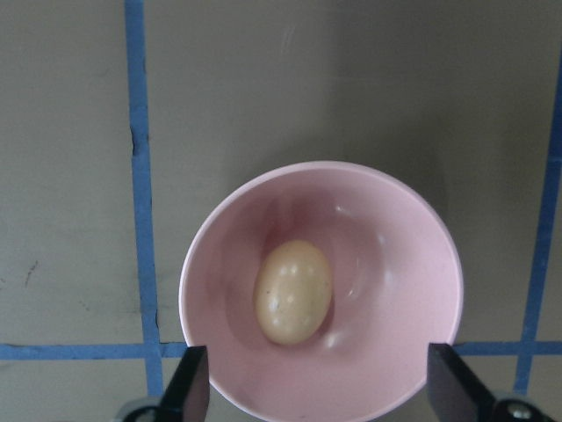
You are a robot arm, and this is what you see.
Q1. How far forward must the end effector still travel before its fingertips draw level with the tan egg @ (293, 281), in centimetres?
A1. Approx. 5.4 cm.

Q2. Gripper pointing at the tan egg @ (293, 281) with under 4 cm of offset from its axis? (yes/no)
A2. Yes

